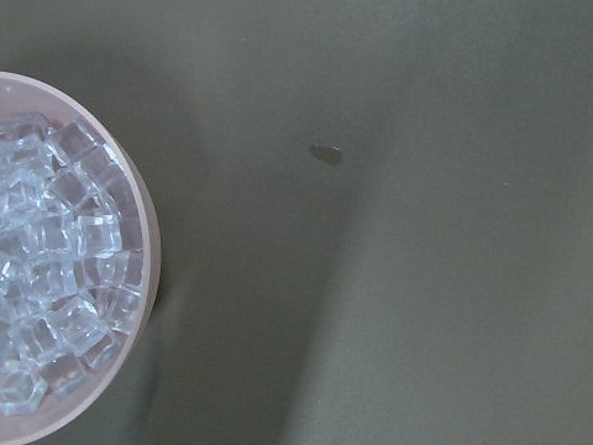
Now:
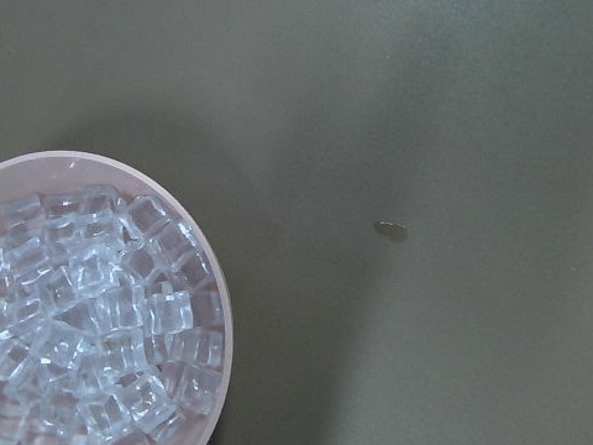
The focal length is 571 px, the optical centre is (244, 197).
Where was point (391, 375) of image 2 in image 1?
[327, 297]
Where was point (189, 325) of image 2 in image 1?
[118, 248]
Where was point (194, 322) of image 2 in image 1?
[123, 245]
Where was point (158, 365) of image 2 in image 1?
[90, 290]
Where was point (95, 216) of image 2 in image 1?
[22, 143]
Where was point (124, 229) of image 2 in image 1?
[53, 157]
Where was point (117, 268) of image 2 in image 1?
[47, 196]
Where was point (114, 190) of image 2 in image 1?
[43, 119]
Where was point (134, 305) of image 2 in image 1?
[63, 232]
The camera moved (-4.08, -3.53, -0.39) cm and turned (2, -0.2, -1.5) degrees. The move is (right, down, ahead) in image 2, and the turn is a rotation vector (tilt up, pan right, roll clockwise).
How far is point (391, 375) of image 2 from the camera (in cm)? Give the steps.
In image 1: (327, 297)
Lens distortion: small
With the camera's turn undone = (327, 297) rotated by (-2, 0.2, 1.5) degrees = (327, 320)
Shift in x = 327 − 391 = -64 px
Pixels from centre = 327 − 244 = 83 px
Depth = (focal length × move right − pixels from centre × move ahead) ÷ shift = (571 × (-4.08) − 83 × (-0.39)) ÷ (-64) = (-2329.68 − (-32.37)) ÷ (-64) = -2297.31 ÷ (-64) = 35.9 cm
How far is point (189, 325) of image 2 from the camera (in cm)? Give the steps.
In image 1: (118, 248)
Lens distortion: small
With the camera's turn undone = (118, 248) rotated by (-2, 0.2, 1.5) degrees = (118, 265)
Shift in x = 118 − 189 = -71 px
Pixels from centre = 118 − 244 = -126 px
Depth = (focal length × move right − pixels from centre × move ahead) ÷ shift = (571 × (-4.08) − (-126) × (-0.39)) ÷ (-71) = (-2329.68 − 49.14) ÷ (-71) = -2378.82 ÷ (-71) = 33.5 cm
